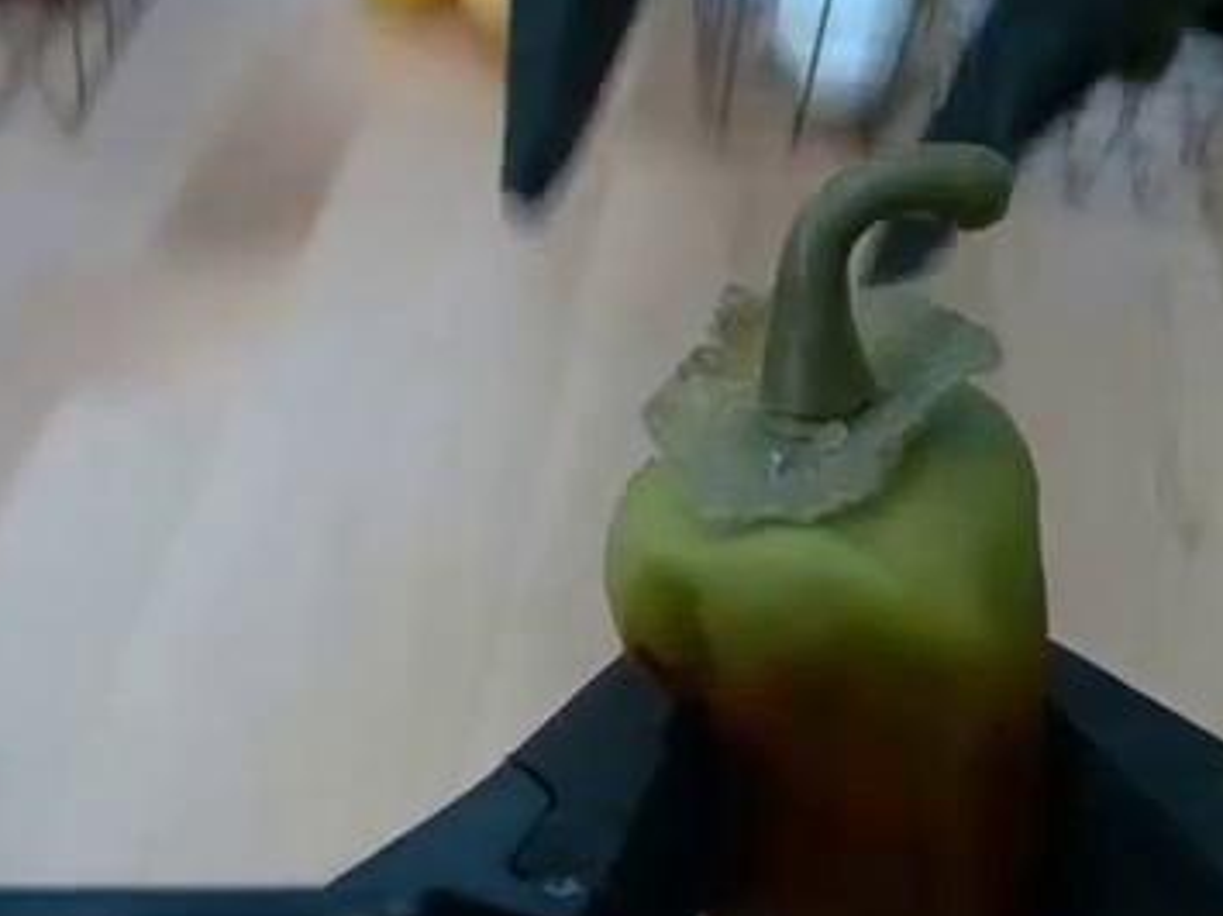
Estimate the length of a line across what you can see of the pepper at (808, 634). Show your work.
True size ≈ 3.3 cm
Edges: (630, 649), (1045, 616)
Size in pixels = √((1045 - 630)² + (649 - 616)²) = 416 px
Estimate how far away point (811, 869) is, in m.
0.090
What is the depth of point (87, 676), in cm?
27.8
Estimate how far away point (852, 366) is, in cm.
9.0
